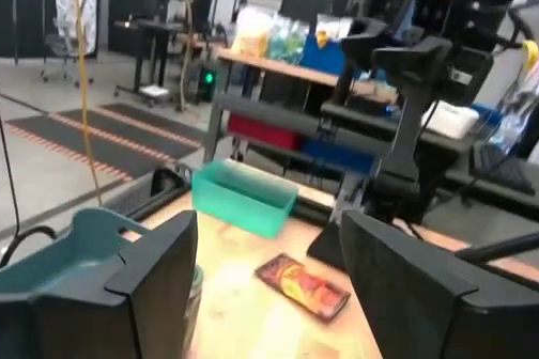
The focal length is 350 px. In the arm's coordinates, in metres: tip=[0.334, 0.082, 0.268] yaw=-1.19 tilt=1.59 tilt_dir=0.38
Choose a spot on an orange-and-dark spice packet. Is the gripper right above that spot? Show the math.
Orange-and-dark spice packet: at (307, 289)
Going straight down, the gripper lands: below the image
Gap right in the image ≈ 0.145 m
Gap up in the image ≈ 0.316 m
Image right, in the arm's axes = (cos(yaw), sin(yaw)) = (cos(-1.19), sin(-1.19)) = (0.372, -0.928)
Image up, in the arm's axes = (-sin(yaw), cos(yaw)) = (0.928, 0.372)
Move = gap right · image right + gap up · image up = 0.145 · (0.372, -0.928) + 0.316 · (0.928, 0.372) = (0.347, -0.017) m
Target = tip + move = (0.334, 0.082) + (0.347, -0.017) = (0.681, 0.065) m
Distance to move = √(0.347² + (-0.017)²) = 0.347 m
Lined up (within 0.02 m)? 0.347 ≥ 0.02, so no
